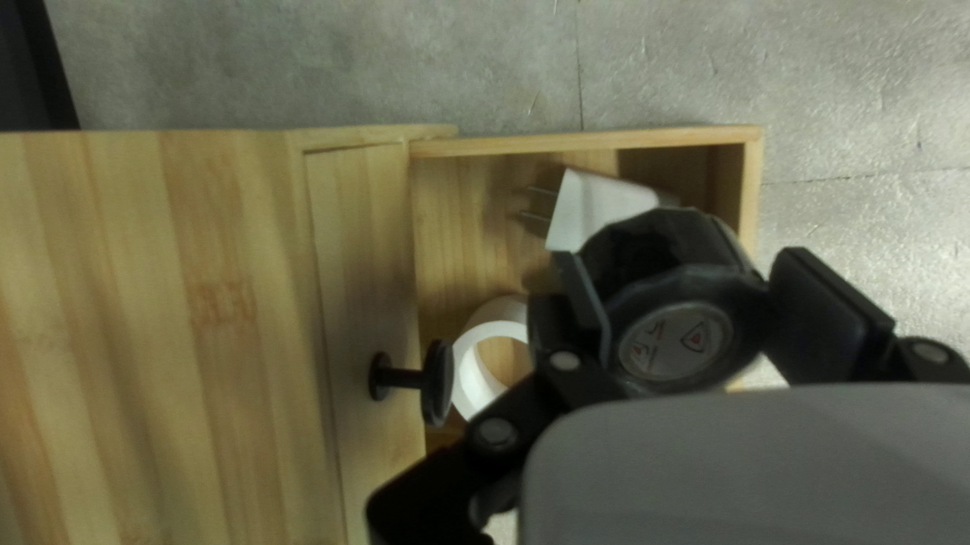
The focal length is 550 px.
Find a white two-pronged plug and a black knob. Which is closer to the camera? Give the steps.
White two-pronged plug: at (596, 207), depth ≈ 26.1 cm
Black knob: at (437, 382), depth ≈ 18.0 cm
Comparison: 18.0 < 26.1
Closer to the camera: black knob
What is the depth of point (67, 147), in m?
0.14
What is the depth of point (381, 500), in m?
0.09
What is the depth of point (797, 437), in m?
0.07
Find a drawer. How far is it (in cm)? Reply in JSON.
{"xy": [750, 187], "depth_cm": 19.8}
